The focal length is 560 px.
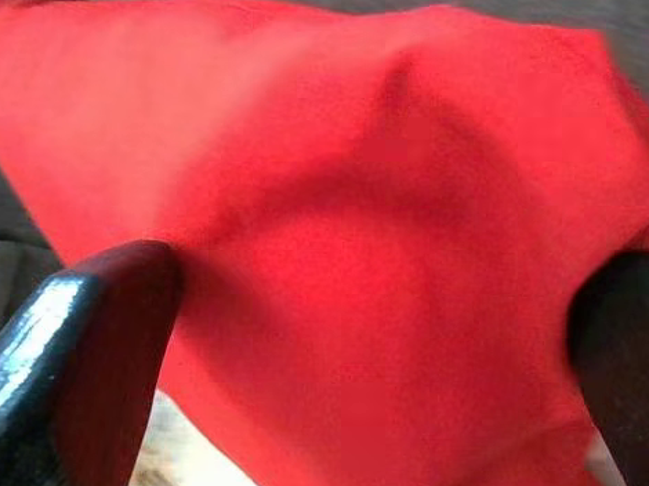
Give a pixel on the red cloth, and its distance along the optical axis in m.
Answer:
(369,246), 0.090 m

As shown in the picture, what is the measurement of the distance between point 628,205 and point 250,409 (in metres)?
0.078

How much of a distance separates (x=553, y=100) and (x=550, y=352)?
4.0cm

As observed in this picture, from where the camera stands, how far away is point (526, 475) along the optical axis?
9.8cm

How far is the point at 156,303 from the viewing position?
88 mm

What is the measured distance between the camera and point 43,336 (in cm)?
6.2

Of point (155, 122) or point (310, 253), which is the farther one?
point (155, 122)

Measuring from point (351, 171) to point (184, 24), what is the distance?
0.072m

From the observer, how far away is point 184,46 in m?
0.124

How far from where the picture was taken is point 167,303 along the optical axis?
93 mm

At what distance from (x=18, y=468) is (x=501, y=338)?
2.75 inches

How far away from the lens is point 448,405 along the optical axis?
94mm

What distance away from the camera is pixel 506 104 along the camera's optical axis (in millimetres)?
81

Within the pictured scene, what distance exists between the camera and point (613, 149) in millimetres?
77

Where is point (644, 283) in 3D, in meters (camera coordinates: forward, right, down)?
(0.072, 0.043, 0.005)

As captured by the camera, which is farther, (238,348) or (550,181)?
(238,348)

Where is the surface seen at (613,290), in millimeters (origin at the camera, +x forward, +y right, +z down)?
(77, 41, 7)

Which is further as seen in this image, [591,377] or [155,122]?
[155,122]
